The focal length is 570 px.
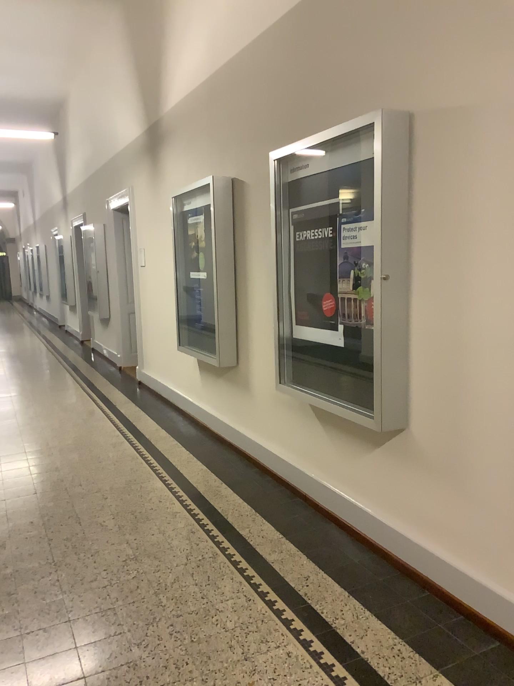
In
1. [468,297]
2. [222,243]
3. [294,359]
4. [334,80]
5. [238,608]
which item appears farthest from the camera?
[222,243]

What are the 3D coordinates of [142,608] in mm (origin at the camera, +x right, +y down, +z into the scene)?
(-516, 1233, 2576)

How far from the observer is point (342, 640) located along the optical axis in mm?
2318

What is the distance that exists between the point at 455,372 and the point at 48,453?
3527 millimetres

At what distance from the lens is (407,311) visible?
2.69 metres

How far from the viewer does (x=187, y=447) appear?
193 inches

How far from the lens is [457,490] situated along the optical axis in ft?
8.18

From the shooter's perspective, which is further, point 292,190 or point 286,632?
point 292,190

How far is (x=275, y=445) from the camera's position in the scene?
13.2ft

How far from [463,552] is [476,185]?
61.1 inches

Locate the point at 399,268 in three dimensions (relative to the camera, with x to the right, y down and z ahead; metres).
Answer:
(0.66, -0.31, 2.64)

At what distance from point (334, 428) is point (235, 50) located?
2.83 m

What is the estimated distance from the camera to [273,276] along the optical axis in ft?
12.1

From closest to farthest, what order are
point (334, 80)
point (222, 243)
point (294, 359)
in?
point (334, 80) < point (294, 359) < point (222, 243)

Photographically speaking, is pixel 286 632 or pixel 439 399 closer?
pixel 286 632

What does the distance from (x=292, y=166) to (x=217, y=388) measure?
87.0 inches

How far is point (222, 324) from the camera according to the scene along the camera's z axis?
469 centimetres

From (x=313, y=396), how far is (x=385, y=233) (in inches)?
47.2

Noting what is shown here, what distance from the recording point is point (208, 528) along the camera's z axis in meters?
3.37

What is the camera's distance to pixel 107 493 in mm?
3885

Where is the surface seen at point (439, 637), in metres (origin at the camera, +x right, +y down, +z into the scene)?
(0.75, 1.23, 2.32)

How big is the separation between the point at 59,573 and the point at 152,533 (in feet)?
1.89

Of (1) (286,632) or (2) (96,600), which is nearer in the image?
(1) (286,632)
